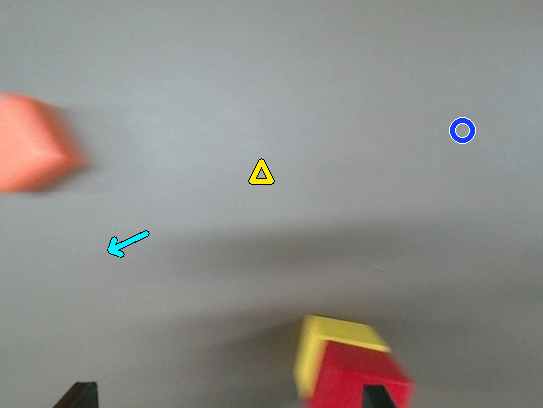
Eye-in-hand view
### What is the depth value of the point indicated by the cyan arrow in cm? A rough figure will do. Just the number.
34

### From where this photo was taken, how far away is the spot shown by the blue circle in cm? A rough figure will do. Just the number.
35

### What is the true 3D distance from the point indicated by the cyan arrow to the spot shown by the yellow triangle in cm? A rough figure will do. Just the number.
13

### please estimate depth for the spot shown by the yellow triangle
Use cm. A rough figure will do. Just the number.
35

